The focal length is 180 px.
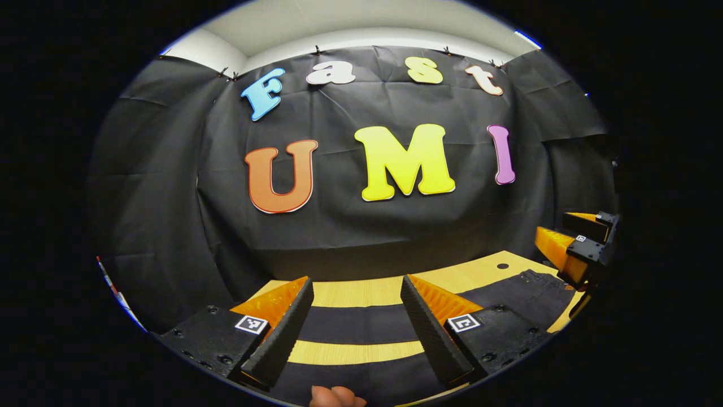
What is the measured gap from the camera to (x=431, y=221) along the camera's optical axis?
0.681m

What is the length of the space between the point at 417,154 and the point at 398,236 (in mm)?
382

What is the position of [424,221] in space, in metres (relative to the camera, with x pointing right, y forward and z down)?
(0.256, 0.680, 0.067)

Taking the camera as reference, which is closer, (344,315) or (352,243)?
(344,315)

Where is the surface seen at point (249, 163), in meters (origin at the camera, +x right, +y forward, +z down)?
(-0.488, 0.674, -0.220)

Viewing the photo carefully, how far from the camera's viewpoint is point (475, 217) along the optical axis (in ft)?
2.242

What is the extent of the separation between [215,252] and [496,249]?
135.2 cm

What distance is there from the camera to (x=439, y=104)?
0.700m

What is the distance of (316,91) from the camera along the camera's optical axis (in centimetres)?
69.0

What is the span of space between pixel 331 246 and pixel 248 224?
1.239ft

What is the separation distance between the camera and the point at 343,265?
0.681 meters

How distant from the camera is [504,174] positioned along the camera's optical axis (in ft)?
2.267

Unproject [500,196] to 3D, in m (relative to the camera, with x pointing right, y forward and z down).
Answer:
(0.691, 0.691, -0.055)

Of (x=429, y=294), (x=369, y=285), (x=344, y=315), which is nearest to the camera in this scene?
(x=429, y=294)

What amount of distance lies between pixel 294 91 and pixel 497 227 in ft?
4.131

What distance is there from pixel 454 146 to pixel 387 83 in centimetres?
48.8

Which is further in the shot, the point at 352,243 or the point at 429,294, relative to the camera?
the point at 352,243

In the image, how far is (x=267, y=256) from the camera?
0.677 meters

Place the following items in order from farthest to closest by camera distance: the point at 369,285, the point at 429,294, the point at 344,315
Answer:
1. the point at 369,285
2. the point at 344,315
3. the point at 429,294

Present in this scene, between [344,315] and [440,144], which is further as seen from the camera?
[440,144]

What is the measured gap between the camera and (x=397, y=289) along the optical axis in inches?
22.06

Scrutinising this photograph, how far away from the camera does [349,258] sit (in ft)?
2.227

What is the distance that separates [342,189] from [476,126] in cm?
77.6
